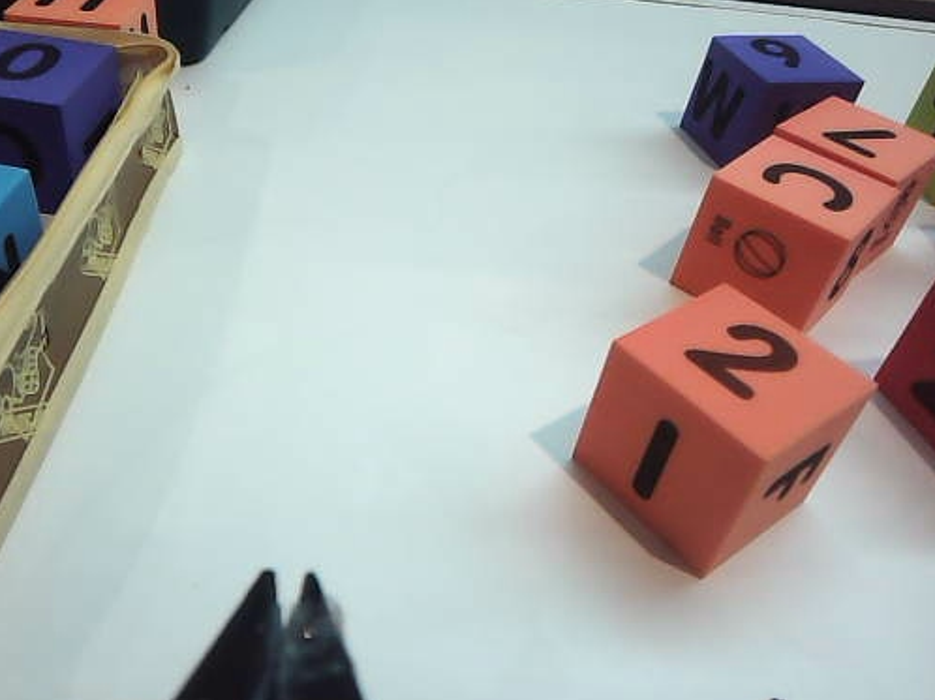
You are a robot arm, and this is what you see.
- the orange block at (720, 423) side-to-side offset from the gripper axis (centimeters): 9.6 right
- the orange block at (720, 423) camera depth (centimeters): 21.3
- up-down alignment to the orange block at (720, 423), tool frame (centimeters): 5.9 down
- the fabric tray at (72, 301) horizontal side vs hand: left
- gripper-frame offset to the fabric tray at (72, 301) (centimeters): 8.6 left; 6.2 down; 16.5 forward
